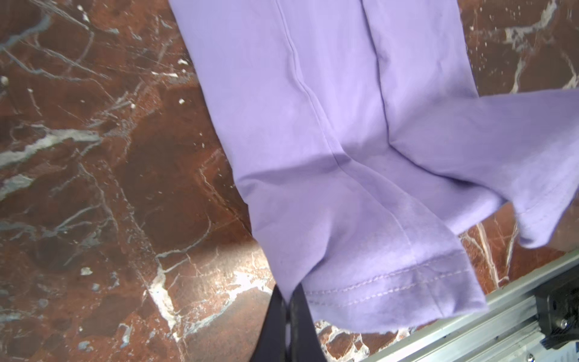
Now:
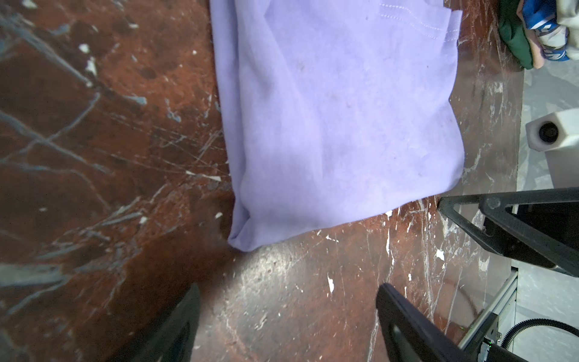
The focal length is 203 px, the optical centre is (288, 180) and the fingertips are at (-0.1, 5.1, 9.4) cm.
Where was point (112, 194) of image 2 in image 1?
[112, 90]
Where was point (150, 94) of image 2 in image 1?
[119, 26]
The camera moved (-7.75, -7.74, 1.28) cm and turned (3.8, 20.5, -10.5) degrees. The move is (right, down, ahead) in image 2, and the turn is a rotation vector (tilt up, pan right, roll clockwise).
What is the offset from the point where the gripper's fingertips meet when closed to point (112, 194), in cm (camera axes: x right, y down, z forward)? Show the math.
In image 1: (112, 90)
Lens distortion: small
Without the rotation = (112, 90) rotated by (-3.8, -20.5, 10.5) degrees = (-33, 11)
Disparity in y = 11 − 194 = -183 px
Pixels from centre = 11 − 180 = -169 px
Depth = (focal length × move down − pixels from centre × move ahead) ÷ disparity = (203 × (-7.74) − (-169) × 1.28) ÷ (-183) = (-1571.22 − (-216.32)) ÷ (-183) = -1354.9 ÷ (-183) = 7.4 cm
Right of the camera = (x − centre x) × depth ÷ focal length = (112 − 288) × 7.4 ÷ 203 = -6.4 cm
Down from the camera = (y − centre y) × depth ÷ focal length = (194 − 180) × 7.4 ÷ 203 = 0.5 cm
From the fingertips = (right, down, depth) − fingertips = (-6.4, 0.5, 7.4) − (-0.1, 5.1, 9.4) = (-6.3, -4.6, -2.0) cm
Is that point where the fingertips would close? no
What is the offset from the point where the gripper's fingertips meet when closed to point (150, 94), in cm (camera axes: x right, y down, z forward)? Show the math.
In image 1: (119, 26)
Lens distortion: small
Without the rotation = (119, 26) rotated by (-3.8, -20.5, 10.5) degrees = (9, -64)
Disparity in y = -64 − 94 = -158 px
Pixels from centre = -64 − 180 = -244 px
Depth = (focal length × move down − pixels from centre × move ahead) ÷ disparity = (203 × (-7.74) − (-244) × 1.28) ÷ (-158) = (-1571.22 − (-312.32)) ÷ (-158) = -1258.9 ÷ (-158) = 8.0 cm
Right of the camera ≈ -5.4 cm
Down from the camera ≈ -3.1 cm
From the fingertips = (right, down, depth) − fingertips = (-5.4, -3.1, 8.0) − (-0.1, 5.1, 9.4) = (-5.3, -8.2, -1.4) cm
Is that point where the fingertips would close? no
